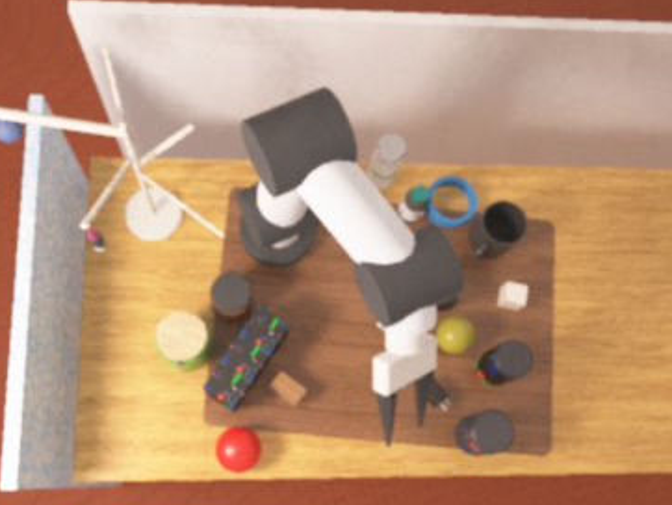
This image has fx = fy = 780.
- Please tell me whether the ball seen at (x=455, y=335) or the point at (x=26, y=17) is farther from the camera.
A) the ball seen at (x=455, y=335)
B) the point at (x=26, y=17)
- B)
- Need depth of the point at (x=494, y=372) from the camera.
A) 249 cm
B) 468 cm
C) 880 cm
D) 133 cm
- D)
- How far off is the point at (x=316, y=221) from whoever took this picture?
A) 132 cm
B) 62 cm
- A)
